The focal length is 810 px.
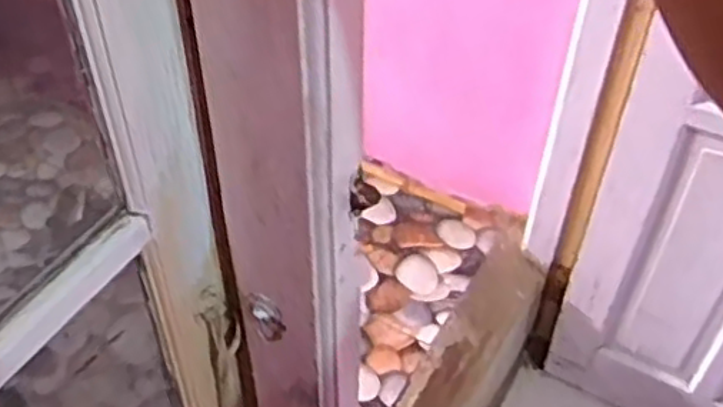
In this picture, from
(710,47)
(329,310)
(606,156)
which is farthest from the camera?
(606,156)

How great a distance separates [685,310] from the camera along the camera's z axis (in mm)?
1558

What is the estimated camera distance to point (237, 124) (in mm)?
448

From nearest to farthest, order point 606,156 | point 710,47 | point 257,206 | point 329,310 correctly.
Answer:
point 710,47 → point 257,206 → point 329,310 → point 606,156

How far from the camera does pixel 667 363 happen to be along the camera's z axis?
1.65m

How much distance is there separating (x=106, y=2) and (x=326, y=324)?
26.8 cm

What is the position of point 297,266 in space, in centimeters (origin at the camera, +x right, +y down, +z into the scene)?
(-4.0, 3.9, 50.6)

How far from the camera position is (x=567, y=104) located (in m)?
1.48

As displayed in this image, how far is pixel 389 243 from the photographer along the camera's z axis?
1676 millimetres

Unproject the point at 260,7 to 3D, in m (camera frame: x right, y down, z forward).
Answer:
(-0.047, -0.091, 0.378)

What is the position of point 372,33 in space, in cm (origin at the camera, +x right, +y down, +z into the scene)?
(2.0, -35.7, 171.9)

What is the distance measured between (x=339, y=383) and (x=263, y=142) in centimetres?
23.8

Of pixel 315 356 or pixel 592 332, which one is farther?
pixel 592 332

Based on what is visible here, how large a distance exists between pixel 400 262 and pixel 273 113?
4.052 feet

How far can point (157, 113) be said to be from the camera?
43.4cm

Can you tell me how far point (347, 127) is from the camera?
0.44 meters

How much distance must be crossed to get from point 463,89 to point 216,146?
1.25 m

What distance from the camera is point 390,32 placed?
169.7 centimetres

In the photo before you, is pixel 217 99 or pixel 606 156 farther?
pixel 606 156

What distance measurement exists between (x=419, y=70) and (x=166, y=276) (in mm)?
1266

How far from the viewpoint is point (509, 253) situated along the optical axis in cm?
165.9

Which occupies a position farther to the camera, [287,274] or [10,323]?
[287,274]

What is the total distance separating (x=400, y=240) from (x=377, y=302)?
0.553 ft
